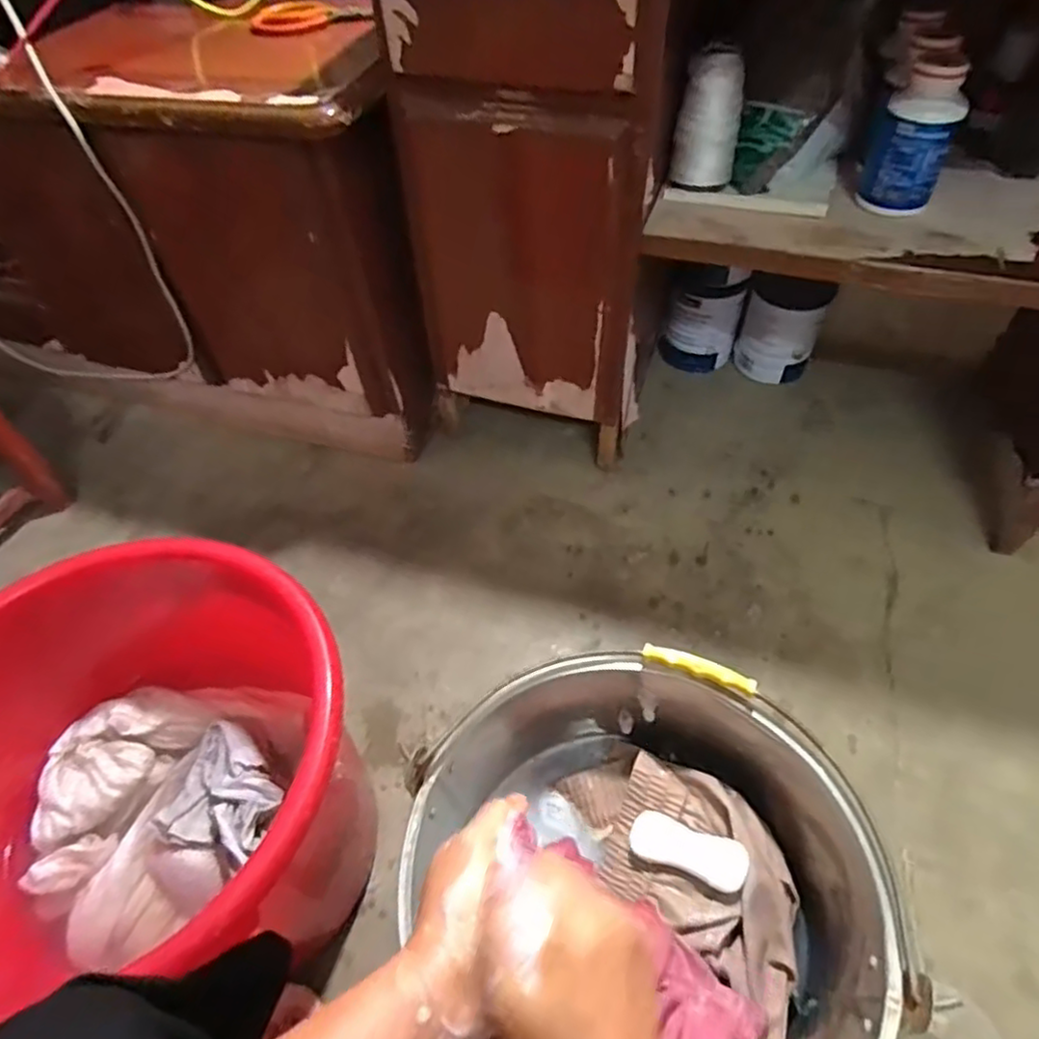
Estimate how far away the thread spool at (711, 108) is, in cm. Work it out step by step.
Edge pixels: (721, 42), (695, 191)
Actual span ≈ 16.6 cm
Span in pixels = sqrt((721 - 695)^2 + (191 - 42)^2) = 151 px
Focal length ≈ 660 px
Distance = focal length * actual span / span in pixels = 660 * 16.6 / 151 = 72.6 cm
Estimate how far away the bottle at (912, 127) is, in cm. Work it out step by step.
Edge pixels: (957, 56), (887, 215)
Actual span ≈ 17.9 cm
Span in pixels = sqrt((957 - 887)^2 + (215 - 56)^2) = 174 px
Distance = focal length * actual span / span in pixels = 660 * 17.9 / 174 = 67.9 cm
